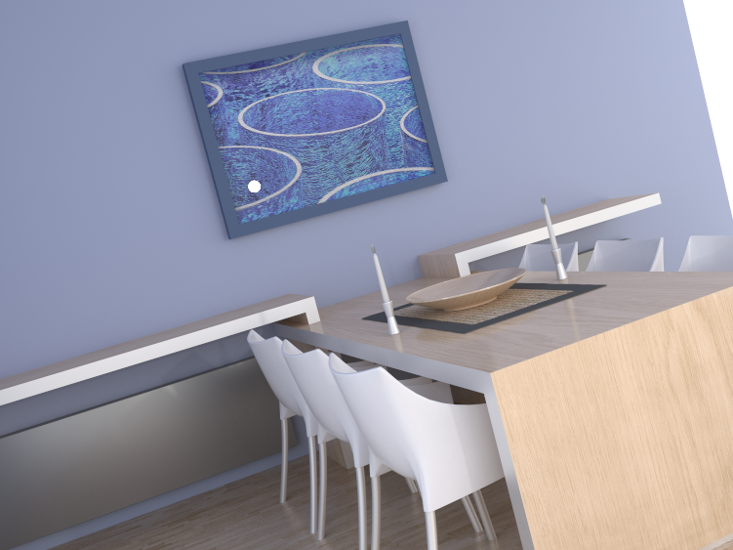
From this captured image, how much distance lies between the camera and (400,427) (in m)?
2.42

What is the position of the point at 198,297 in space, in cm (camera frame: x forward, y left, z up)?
(436, 85, -11)

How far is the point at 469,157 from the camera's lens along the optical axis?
4.89m

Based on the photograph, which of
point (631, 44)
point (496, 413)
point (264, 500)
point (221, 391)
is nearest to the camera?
point (496, 413)

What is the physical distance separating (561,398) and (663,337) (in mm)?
374

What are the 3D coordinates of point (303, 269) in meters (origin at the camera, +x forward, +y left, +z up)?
(4.55, 0.33, 0.03)

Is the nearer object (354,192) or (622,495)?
(622,495)

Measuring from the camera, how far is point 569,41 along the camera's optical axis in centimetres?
511

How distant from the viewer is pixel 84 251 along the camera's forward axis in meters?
4.17

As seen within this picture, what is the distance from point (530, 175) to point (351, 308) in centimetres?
148

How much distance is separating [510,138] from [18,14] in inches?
106

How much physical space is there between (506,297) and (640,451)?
105 centimetres

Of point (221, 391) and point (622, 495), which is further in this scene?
point (221, 391)

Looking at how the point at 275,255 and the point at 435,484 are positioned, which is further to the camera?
the point at 275,255

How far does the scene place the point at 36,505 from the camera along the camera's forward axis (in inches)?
159

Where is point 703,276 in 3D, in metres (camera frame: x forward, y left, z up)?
(2.83, -1.10, -0.01)

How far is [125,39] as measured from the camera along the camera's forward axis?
13.9 ft

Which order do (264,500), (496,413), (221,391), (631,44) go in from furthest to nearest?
(631,44) > (221,391) > (264,500) > (496,413)

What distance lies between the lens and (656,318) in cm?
249

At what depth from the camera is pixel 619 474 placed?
2.45m

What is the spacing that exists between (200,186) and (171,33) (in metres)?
0.77

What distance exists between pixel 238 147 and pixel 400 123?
2.97 ft

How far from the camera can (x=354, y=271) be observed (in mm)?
4652
